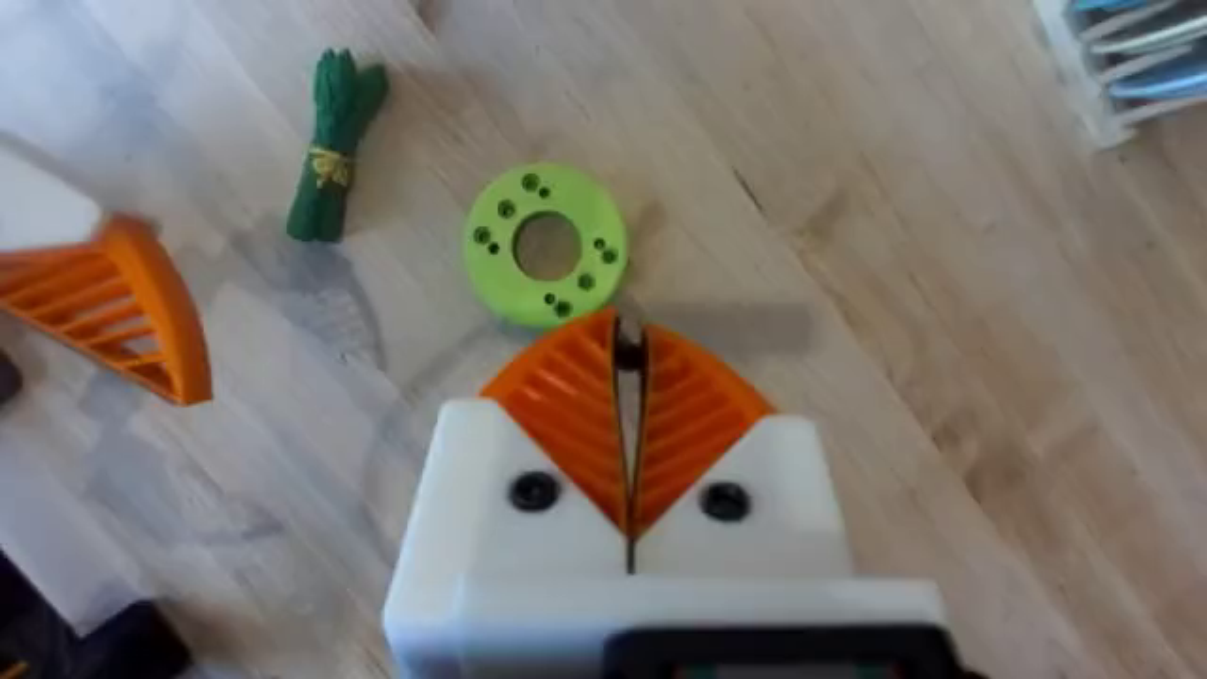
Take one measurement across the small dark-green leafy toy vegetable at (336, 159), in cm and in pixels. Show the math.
Real size ≈ 9.6 cm
Edges: (321, 242), (355, 61)
Size in pixels = sqrt((355 - 321)^2 + (242 - 61)^2) = 184 px
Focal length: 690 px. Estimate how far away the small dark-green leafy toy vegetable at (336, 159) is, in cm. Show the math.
Distance = focal length * real size / size in pixels = 690 * 9.6 / 184 = 36.0 cm
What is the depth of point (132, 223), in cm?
19.9
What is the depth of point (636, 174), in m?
0.393
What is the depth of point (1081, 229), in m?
0.416
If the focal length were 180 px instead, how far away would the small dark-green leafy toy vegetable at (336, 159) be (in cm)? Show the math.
Distance = focal length * real size / size in pixels = 180 * 9.6 / 184 = 9.4 cm
